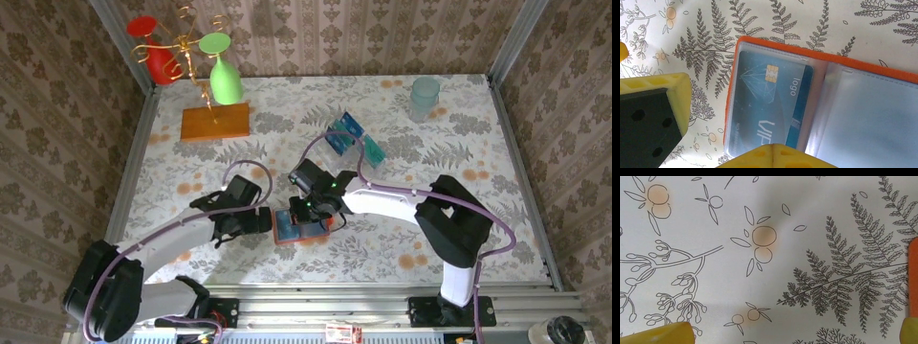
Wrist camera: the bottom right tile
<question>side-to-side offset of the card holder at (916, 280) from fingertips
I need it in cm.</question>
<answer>right by 6.8</answer>
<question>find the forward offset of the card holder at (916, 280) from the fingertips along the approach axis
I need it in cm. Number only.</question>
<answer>3.0</answer>
